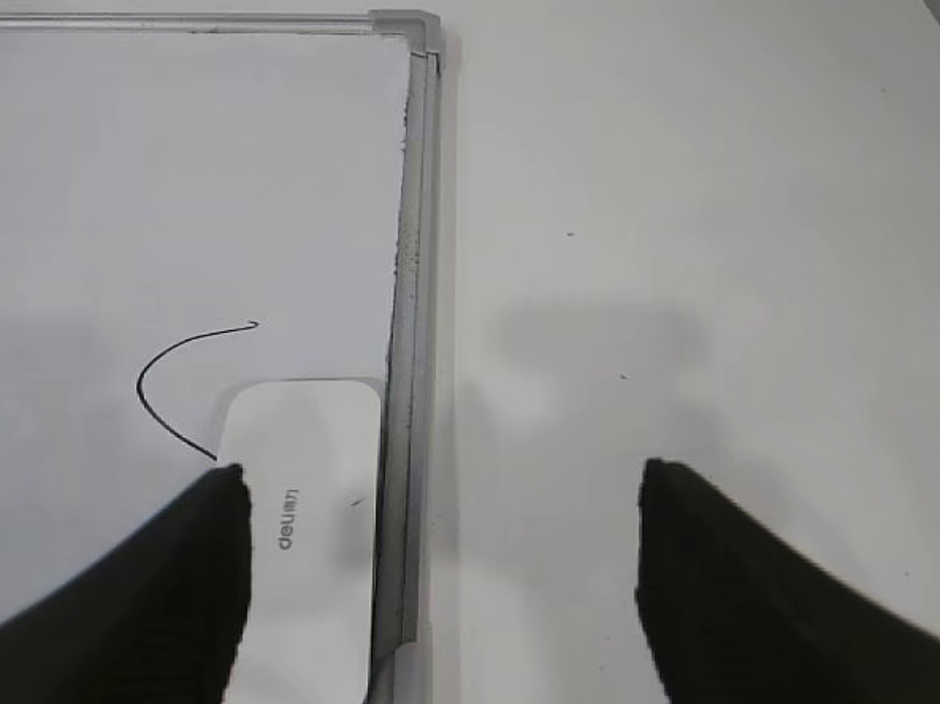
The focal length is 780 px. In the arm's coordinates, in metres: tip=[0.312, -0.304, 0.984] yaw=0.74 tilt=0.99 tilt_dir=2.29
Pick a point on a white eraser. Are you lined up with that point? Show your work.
White eraser: pixel (303, 436)
Going straight down, the gripper lands at: (422, 697)
Error right in the image ≈ -0.047 m
Error up in the image ≈ 0.091 m
Image right, in the arm's axes = (cos(yaw), sin(yaw)) = (cos(0.74), sin(0.74)) = (0.738, 0.674)
Image up, in the arm's axes = (-sin(yaw), cos(yaw)) = (-0.674, 0.738)
Move = error right * image right + error up * image up = -0.047 * (0.738, 0.674) + 0.091 * (-0.674, 0.738) = (-0.096, 0.035) m
New position = tip + move = (0.312, -0.304) + (-0.096, 0.035) = (0.216, -0.269) m
Length of the move = sqrt((-0.096)^2 + 0.035^2) = 0.102 m
Lined up (within 0.02 m)? 0.102 >= 0.02, so no
